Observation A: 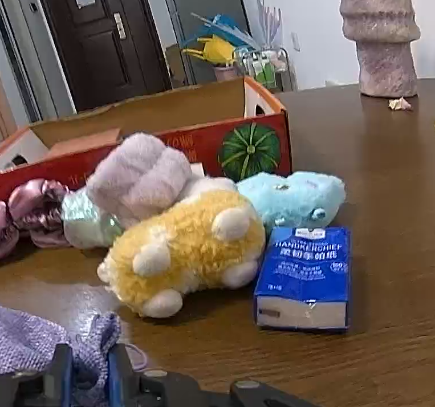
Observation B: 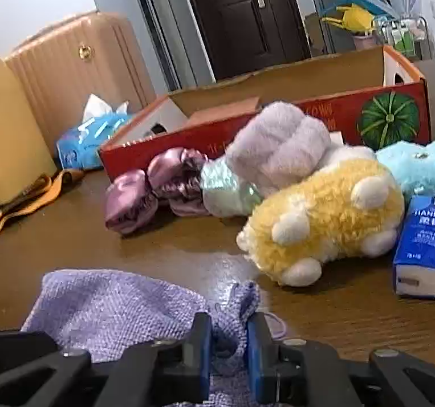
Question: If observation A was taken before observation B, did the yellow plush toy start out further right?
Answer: No.

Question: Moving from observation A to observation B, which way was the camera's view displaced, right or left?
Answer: Left.

